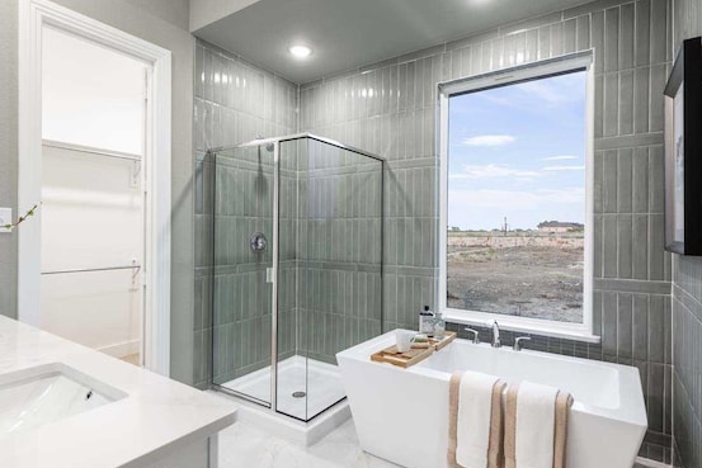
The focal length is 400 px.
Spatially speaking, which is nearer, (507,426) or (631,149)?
(507,426)

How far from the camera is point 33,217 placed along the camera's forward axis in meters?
2.08

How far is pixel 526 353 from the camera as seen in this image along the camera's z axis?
7.73 ft

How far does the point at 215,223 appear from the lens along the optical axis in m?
2.98

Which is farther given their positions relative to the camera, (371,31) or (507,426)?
(371,31)

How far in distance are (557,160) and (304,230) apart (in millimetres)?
1697

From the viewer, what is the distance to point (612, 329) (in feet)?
7.40

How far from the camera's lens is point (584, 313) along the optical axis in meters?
2.40

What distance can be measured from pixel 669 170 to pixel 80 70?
4.32m

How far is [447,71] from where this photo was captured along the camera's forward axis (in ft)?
9.27

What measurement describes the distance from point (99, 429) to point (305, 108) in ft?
10.5

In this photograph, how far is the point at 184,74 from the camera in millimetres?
2766

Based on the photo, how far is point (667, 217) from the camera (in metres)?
1.89

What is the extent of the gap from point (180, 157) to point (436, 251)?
75.2 inches

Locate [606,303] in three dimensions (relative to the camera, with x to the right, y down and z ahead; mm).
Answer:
(1453, 396, 2275)

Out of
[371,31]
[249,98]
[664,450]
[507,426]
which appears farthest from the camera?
[249,98]

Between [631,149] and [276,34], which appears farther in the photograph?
[276,34]

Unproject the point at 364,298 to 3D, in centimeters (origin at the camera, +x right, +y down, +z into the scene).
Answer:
(11, 51, 315)

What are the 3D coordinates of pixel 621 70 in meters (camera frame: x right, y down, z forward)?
(1.51, -0.92, 2.21)

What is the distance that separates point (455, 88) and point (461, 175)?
2.06 ft

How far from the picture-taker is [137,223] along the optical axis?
4.03m

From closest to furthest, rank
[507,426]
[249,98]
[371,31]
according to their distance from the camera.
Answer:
[507,426] < [371,31] < [249,98]

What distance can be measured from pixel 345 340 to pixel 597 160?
2.07 m
